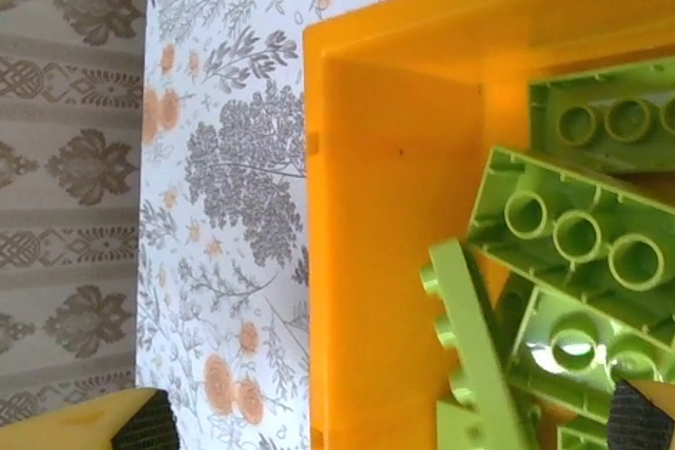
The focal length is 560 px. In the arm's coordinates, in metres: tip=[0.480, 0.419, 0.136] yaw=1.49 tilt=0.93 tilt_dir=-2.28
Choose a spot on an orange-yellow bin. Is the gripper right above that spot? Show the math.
Orange-yellow bin: pixel (353, 212)
Going straight down, the gripper lands at: (613, 338)
Offset right in the image ≈ -0.060 m
Offset up in the image ≈ 0.035 m
Image right, in the arm's axes = (cos(yaw), sin(yaw)) = (cos(1.49), sin(1.49)) = (0.081, 0.997)
Image up, in the arm's axes = (-sin(yaw), cos(yaw)) = (-0.997, 0.081)
Move = offset right × image right + offset up × image up = -0.060 × (0.081, 0.997) + 0.035 × (-0.997, 0.081) = (-0.040, -0.057) m
New position = tip + move = (0.480, 0.419) + (-0.040, -0.057) = (0.440, 0.362) m
Length of the move = √((-0.040)² + (-0.057)²) = 0.070 m
Lined up (within 0.02 m)? 0.070 ≥ 0.02, so no
